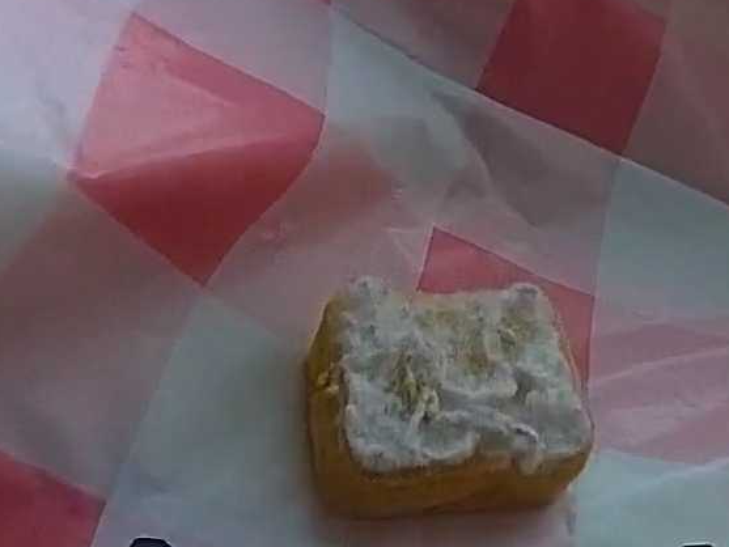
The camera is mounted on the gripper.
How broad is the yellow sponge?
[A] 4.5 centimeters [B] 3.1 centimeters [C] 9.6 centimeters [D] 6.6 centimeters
D
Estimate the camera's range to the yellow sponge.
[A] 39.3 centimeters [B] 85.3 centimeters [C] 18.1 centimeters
C
